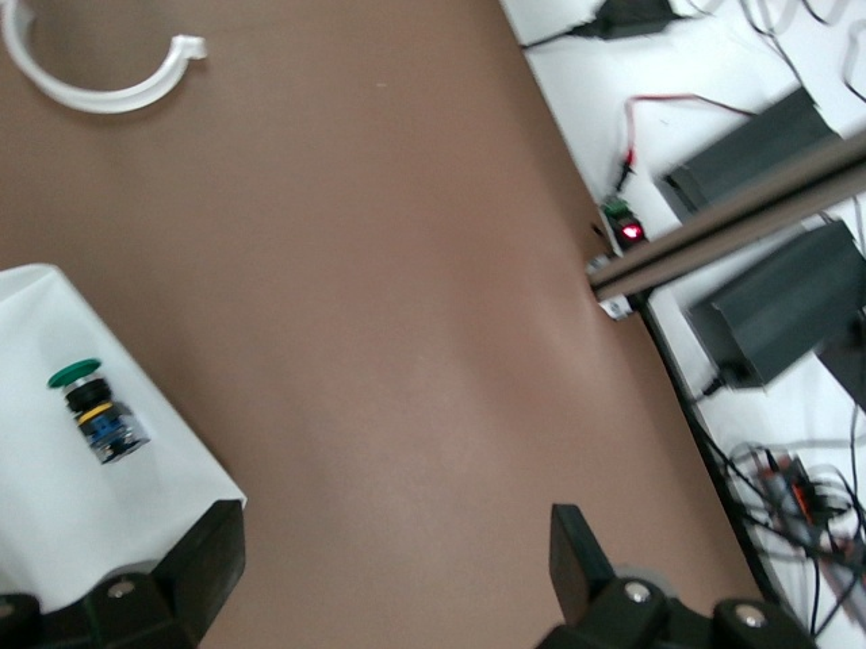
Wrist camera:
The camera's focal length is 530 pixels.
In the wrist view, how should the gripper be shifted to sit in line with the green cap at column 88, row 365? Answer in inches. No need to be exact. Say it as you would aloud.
left ten inches / up zero inches
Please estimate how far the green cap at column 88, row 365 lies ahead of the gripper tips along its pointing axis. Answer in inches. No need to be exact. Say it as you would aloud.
nine inches
